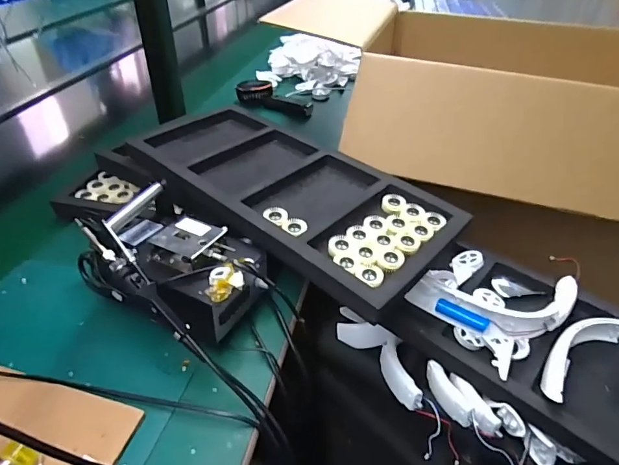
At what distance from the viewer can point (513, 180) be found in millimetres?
841

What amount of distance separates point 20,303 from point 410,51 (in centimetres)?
93.6

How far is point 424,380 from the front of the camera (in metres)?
0.57

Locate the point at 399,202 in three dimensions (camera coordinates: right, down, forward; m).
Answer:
(0.125, -0.042, 0.584)

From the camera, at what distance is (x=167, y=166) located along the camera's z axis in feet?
1.98

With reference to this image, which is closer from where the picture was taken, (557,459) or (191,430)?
(191,430)

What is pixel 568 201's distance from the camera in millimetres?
793

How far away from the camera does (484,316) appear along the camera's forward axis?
0.54m

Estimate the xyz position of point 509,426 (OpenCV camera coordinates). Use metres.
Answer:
(0.237, 0.229, 0.497)

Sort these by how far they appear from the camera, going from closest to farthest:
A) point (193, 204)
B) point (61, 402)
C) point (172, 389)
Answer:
1. point (61, 402)
2. point (172, 389)
3. point (193, 204)

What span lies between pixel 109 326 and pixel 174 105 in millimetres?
500

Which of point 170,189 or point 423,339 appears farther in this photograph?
point 170,189

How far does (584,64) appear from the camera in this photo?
897 mm

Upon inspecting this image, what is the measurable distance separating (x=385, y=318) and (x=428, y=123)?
43.6 centimetres

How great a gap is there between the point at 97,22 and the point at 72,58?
0.22 meters

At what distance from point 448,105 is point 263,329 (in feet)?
1.90

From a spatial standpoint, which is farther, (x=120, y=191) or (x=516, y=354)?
(x=120, y=191)

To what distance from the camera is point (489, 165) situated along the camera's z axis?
84.2 centimetres

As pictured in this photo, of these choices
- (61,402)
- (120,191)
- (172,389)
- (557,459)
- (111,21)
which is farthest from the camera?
(111,21)

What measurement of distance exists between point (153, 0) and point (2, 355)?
0.59 meters

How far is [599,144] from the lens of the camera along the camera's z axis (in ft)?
2.40

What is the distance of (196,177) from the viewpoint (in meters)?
0.59

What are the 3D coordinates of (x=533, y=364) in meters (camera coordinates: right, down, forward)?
(0.281, 0.166, 0.527)
